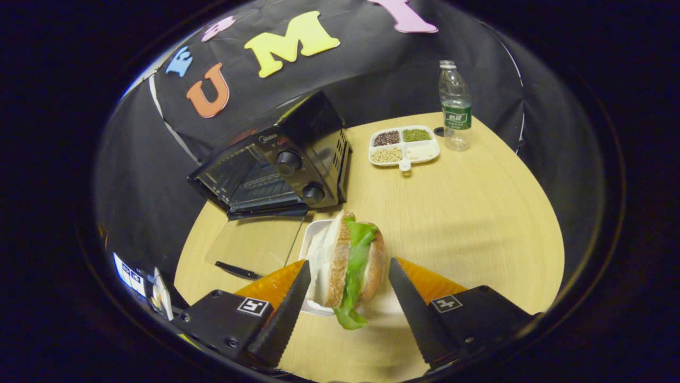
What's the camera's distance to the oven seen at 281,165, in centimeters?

21.4 cm

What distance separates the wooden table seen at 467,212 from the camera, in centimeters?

20.6 cm

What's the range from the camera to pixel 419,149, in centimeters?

32.4 cm

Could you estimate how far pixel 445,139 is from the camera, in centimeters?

30.0 cm

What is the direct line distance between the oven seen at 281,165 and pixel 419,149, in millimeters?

273 mm

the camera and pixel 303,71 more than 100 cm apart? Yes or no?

no

